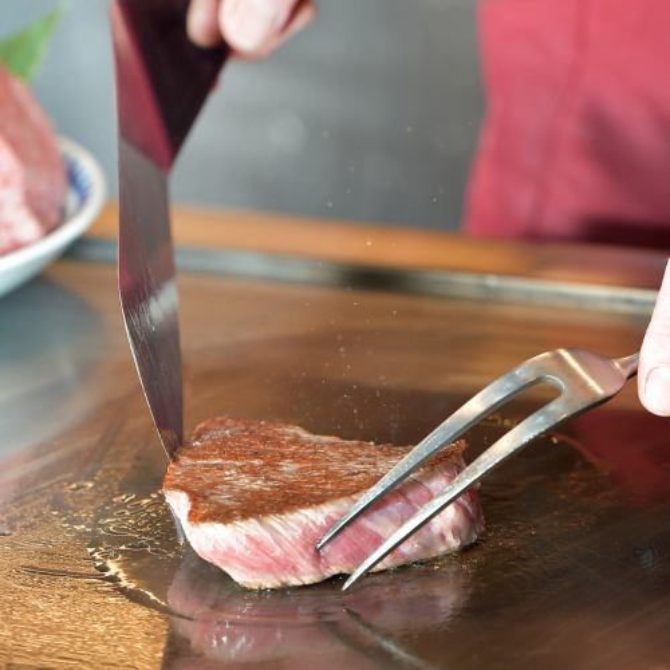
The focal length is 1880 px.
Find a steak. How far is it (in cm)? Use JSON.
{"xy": [300, 500], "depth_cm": 65.3}
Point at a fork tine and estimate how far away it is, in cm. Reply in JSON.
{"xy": [471, 477], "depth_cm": 62.4}
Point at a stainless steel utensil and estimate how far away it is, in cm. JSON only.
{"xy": [544, 367], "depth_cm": 64.8}
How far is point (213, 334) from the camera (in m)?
0.846
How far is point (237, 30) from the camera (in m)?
0.789
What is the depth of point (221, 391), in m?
0.790
